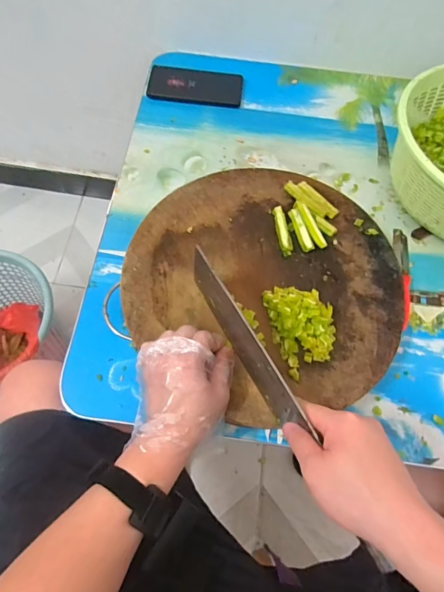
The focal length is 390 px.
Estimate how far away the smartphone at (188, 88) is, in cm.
67.1
